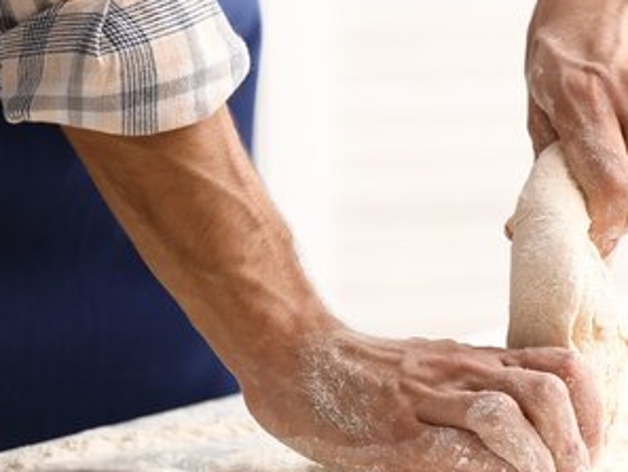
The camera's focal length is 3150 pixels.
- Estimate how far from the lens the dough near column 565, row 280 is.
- approx. 1.66 meters
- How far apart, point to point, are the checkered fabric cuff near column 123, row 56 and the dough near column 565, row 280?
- approx. 0.26 meters
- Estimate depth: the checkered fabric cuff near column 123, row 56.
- approx. 1.59 meters
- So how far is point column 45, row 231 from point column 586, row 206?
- approx. 0.53 meters
